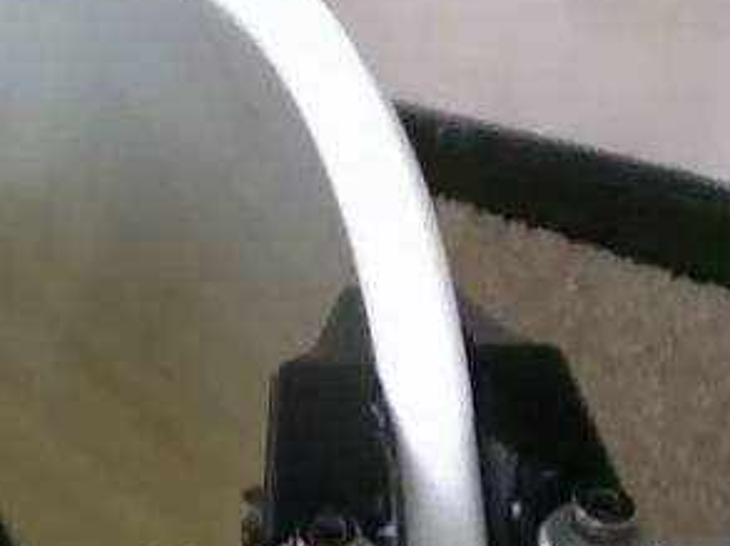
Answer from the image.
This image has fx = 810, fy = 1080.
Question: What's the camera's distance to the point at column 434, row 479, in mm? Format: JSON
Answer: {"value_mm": 100}

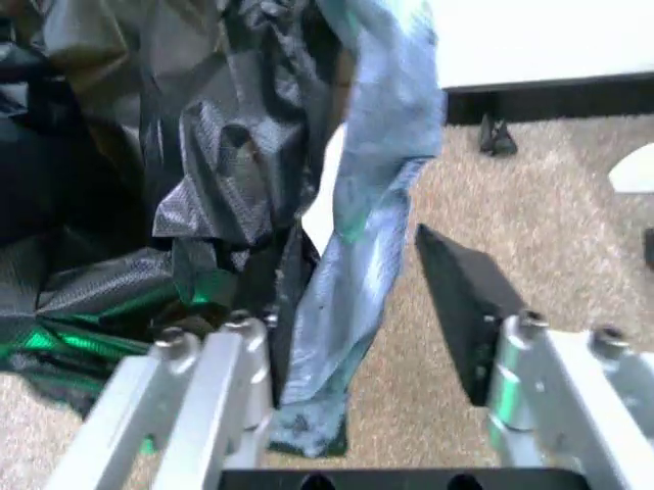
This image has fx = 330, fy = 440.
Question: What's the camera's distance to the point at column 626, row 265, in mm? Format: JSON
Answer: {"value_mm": 391}

